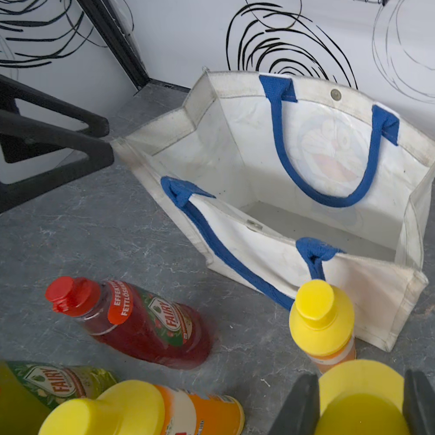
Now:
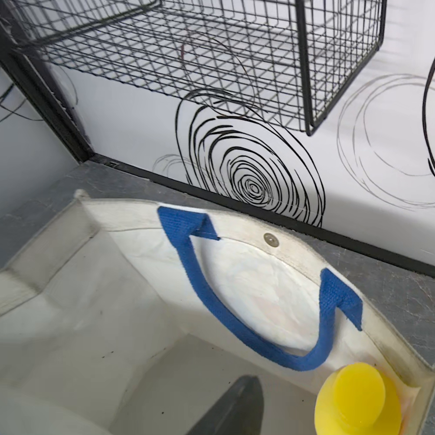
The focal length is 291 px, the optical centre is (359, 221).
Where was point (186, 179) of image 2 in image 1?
hidden
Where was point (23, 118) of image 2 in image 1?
[94, 45]
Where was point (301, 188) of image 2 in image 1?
hidden
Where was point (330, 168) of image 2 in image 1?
[364, 70]
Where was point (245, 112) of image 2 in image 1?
[292, 23]
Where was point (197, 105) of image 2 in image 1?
[248, 20]
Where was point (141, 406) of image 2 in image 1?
hidden
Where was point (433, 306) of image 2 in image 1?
out of view
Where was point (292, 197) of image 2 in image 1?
hidden
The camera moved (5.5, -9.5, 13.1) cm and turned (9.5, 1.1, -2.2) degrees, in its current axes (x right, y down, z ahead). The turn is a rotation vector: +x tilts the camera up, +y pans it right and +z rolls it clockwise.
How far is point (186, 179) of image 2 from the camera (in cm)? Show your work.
Same point in image 1: hidden, so can't triangulate
Estimated depth ≈ 61.3 cm
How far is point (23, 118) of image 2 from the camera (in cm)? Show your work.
Same point in image 1: (94, 45)
Lens distortion: small, but non-square pixels can throw off triangulation
Estimated depth ≈ 55.9 cm
